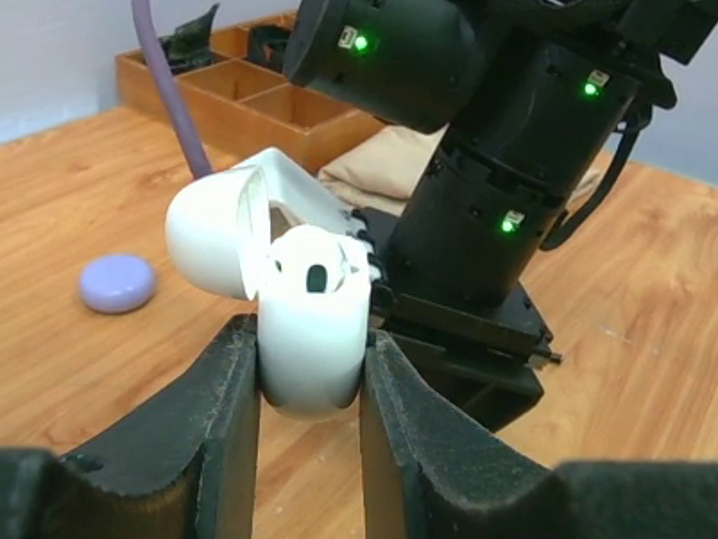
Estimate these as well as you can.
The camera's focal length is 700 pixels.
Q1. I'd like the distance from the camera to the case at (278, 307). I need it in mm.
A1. ~119 mm.

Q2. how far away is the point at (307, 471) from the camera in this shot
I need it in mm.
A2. ~362 mm.

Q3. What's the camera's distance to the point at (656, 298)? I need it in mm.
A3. ~522 mm.

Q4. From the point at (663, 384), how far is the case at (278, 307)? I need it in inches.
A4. ~15.3 in.

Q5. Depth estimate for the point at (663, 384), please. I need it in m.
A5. ~0.445 m.

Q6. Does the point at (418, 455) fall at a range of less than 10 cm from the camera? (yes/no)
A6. Yes.

